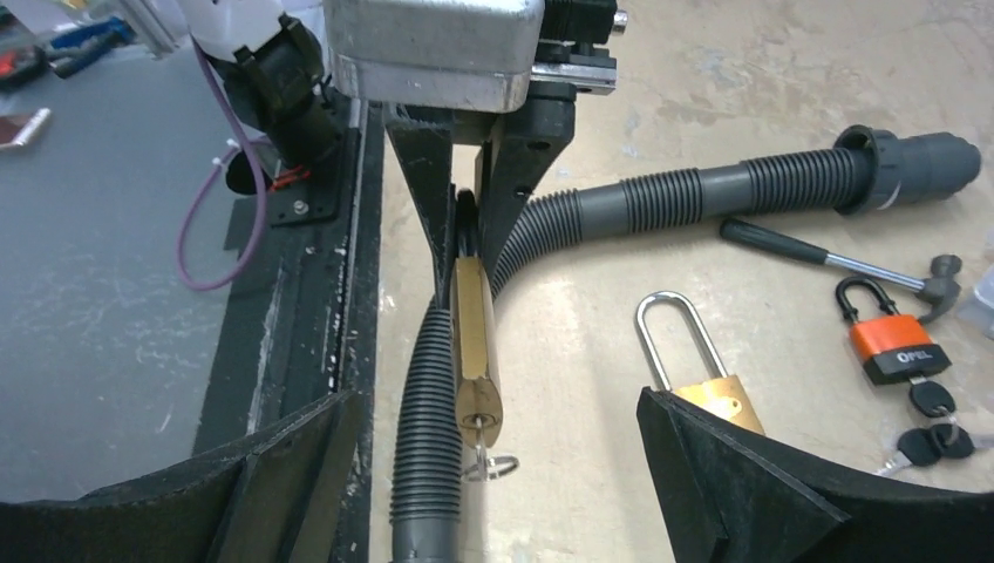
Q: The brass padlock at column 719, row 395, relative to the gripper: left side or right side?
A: right
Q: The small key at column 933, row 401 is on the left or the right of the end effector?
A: right
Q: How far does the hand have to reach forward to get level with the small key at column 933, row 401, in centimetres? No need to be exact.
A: 10 cm
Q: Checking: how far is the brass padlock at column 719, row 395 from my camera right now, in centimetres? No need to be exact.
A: 35 cm
